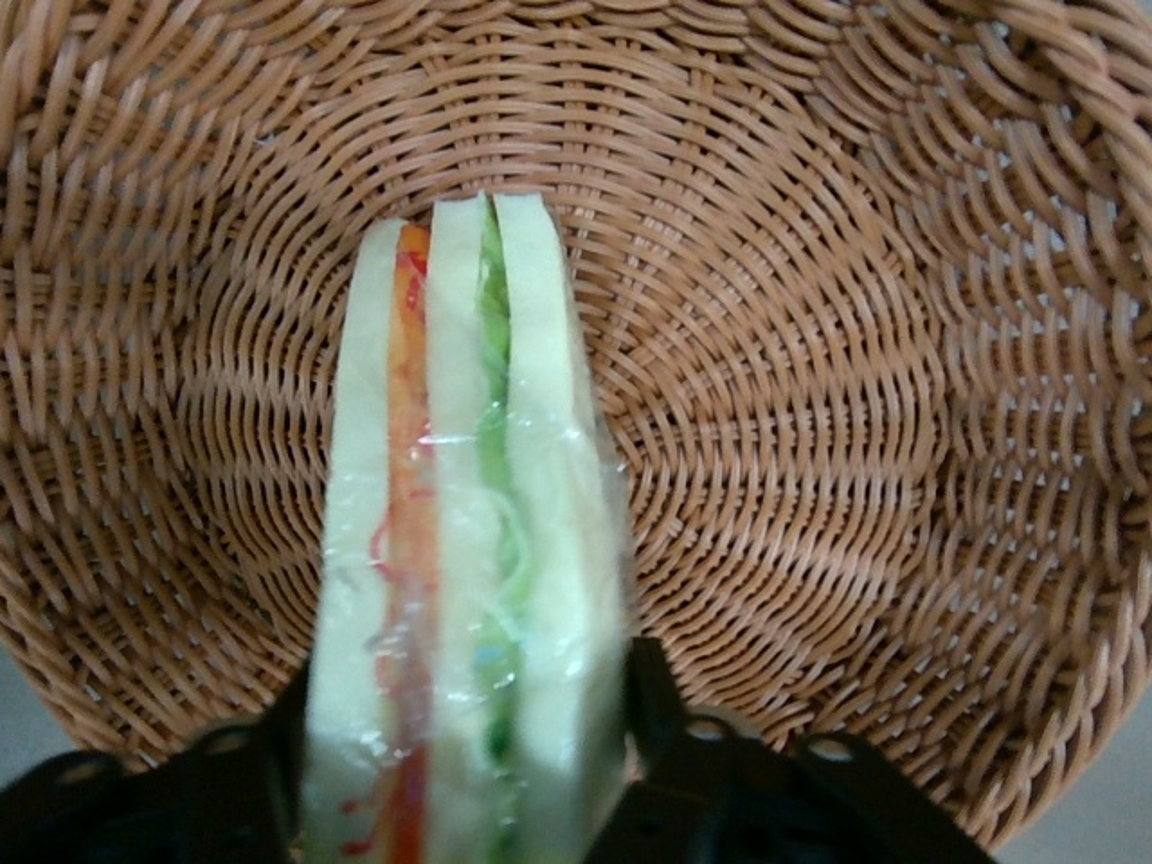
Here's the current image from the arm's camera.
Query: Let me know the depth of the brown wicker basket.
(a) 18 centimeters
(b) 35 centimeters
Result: (a)
